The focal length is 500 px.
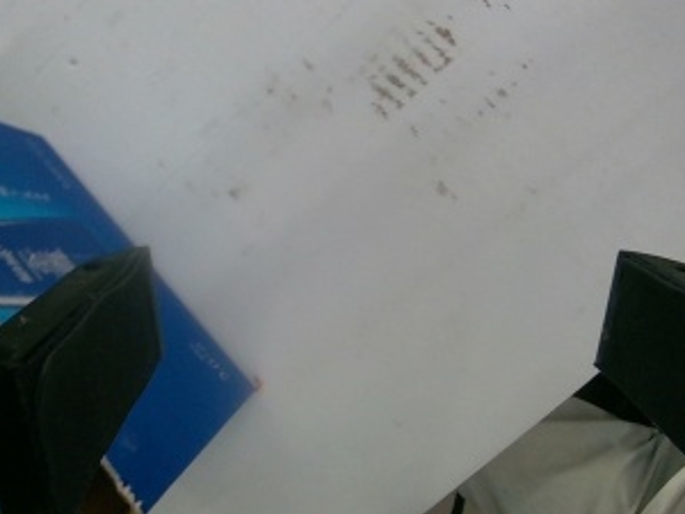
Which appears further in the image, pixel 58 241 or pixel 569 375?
pixel 569 375

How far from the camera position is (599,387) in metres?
0.571

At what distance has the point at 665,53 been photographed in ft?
1.064

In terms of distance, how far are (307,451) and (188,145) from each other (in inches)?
9.18

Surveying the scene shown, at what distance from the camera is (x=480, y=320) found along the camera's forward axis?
340mm

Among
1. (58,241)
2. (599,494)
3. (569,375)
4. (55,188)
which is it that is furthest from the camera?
(599,494)

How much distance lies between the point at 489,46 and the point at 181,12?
0.710ft

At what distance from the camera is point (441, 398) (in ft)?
1.128

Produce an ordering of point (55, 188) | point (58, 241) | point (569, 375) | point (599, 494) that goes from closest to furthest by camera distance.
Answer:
point (58, 241), point (55, 188), point (569, 375), point (599, 494)

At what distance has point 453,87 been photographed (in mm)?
335

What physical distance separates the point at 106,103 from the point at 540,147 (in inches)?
12.07

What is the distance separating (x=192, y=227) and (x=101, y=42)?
151mm

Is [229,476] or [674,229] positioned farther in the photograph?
[229,476]

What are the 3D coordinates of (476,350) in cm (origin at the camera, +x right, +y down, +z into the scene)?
(9.1, 6.4, 34.1)

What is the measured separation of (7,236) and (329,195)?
0.191m

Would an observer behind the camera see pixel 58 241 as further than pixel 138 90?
No

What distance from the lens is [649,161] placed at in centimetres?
32.8

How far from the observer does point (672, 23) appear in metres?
0.323

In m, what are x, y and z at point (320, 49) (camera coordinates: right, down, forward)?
(-0.015, -0.144, 0.340)

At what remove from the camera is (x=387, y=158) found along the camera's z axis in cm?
34.0

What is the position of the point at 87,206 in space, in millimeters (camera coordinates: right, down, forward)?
(-176, -35, 336)

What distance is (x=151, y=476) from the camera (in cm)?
21.0

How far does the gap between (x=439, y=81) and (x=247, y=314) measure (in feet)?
0.682
